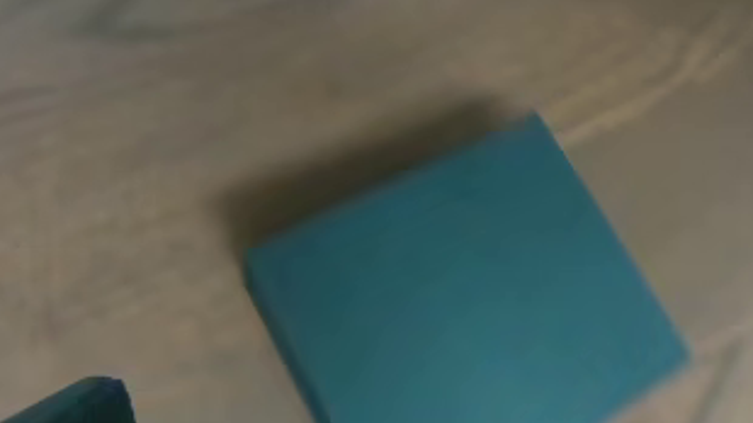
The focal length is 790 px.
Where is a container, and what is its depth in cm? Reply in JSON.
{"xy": [455, 309], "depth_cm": 44.9}
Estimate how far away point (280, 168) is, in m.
0.54
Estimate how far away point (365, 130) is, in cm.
57.2
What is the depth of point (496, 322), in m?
0.45
